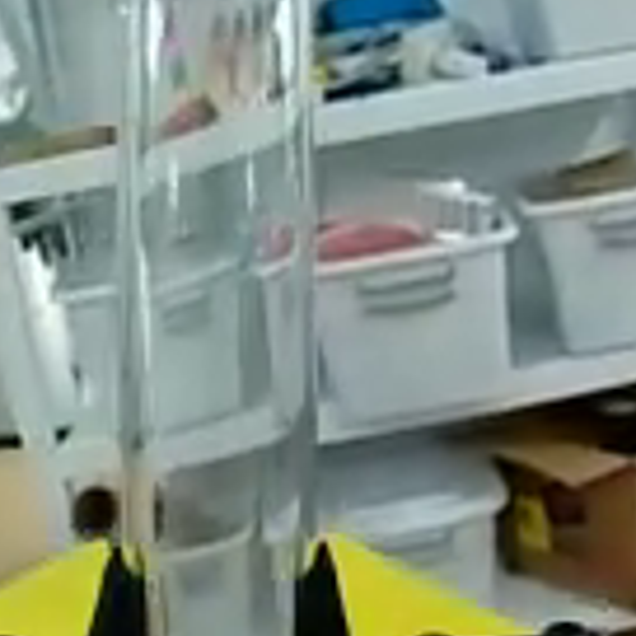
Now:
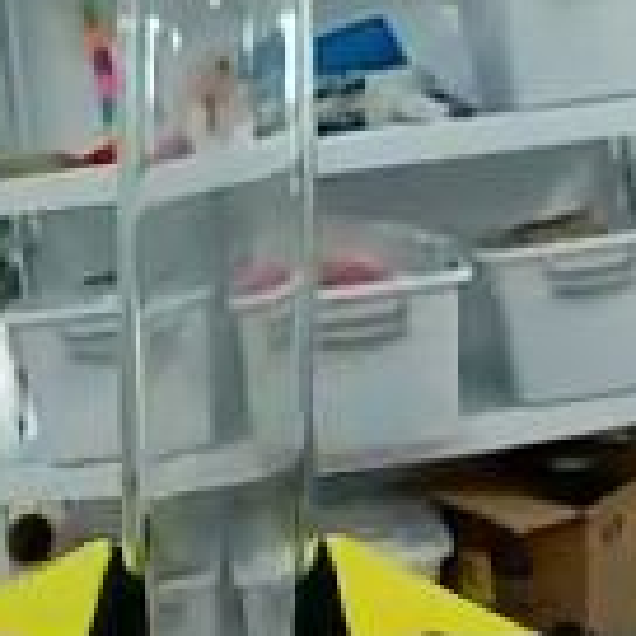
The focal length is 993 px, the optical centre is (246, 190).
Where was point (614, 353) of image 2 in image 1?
out of view
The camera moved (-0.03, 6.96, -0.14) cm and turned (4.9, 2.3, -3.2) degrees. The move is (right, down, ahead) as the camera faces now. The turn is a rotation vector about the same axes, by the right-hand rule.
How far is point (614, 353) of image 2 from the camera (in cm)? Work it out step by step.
Same point in image 1: out of view, so can't triangulate
Estimated depth ≈ 131.1 cm
